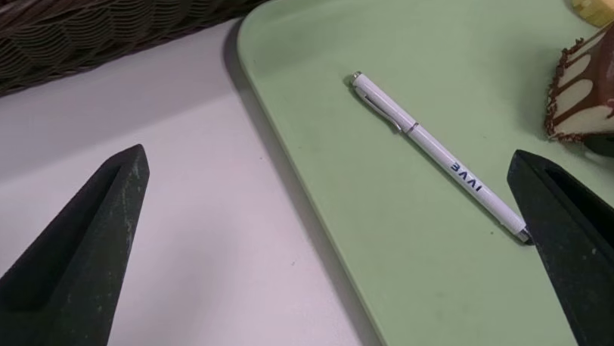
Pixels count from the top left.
How far does the camera sit from the point at 173,57, in millimetres?
293
is the point at 607,322 more distant from the lens than the point at 145,91
nope
Depth reading at the point at 373,228, in millimetres?
268
How far do you reckon the point at 145,91 is from the point at 103,29, in millimetres?
48
what depth is the point at 103,29 at
Answer in millimetres.
242
